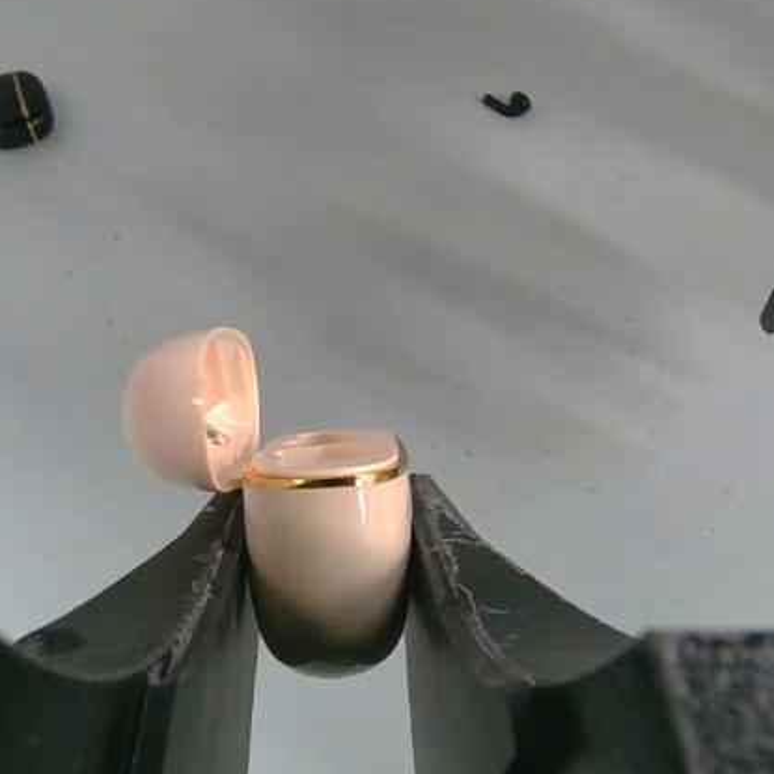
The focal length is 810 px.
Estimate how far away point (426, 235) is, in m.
0.469
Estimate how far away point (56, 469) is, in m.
0.395
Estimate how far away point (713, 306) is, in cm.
45.3
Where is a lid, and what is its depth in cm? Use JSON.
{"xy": [191, 400], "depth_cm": 10.6}
